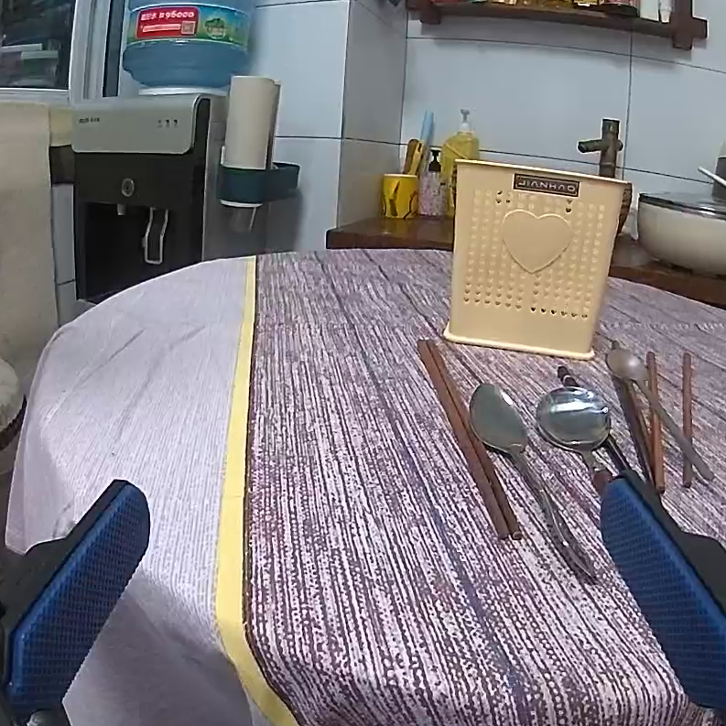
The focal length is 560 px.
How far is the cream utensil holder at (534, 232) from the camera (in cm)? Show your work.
Physical size ~ 12.9 cm
Opposite edges: (454, 248), (607, 270)
Size in pixels = sqrt((607 - 454)**2 + (270 - 248)**2) = 155 px
Distance = focal length * physical size / size in pixels = 560 * 12.9 / 155 = 46.6 cm
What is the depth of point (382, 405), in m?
0.353
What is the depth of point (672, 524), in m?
0.086
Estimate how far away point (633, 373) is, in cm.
41.8
